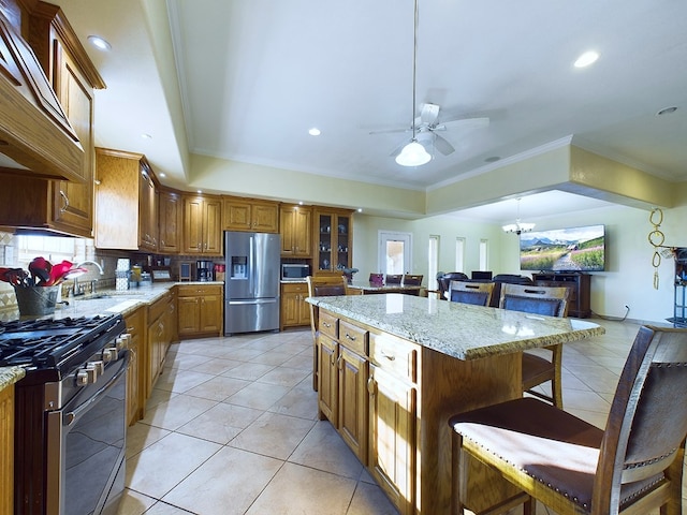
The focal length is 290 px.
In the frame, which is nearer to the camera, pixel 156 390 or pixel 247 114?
pixel 156 390

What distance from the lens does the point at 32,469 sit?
847mm

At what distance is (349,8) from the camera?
6.02ft

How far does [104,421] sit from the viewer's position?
3.91 ft

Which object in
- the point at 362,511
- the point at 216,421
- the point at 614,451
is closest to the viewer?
the point at 614,451

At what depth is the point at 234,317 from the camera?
14.5 feet

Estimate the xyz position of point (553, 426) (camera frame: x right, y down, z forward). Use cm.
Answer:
(70, 57, 97)

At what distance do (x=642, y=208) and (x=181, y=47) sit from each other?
303 inches

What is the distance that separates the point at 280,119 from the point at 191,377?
288 centimetres

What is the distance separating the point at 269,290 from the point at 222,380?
1966 mm

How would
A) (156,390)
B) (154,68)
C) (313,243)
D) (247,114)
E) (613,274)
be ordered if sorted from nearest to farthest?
(154,68), (156,390), (247,114), (313,243), (613,274)

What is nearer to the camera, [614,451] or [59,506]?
[614,451]

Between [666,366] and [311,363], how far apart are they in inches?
121

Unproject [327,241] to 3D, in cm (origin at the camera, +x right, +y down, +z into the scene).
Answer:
(-29, -29, 536)

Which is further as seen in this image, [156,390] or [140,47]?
[156,390]

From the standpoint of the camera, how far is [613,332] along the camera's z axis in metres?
5.02

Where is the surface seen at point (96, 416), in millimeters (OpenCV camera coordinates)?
(-960, 619, 1117)

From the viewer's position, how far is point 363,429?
1.47 metres

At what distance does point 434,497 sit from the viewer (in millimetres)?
1093

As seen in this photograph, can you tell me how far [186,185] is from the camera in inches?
159

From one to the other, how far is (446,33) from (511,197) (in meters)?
3.10

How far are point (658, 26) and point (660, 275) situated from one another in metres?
5.95

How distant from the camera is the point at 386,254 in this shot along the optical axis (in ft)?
22.2
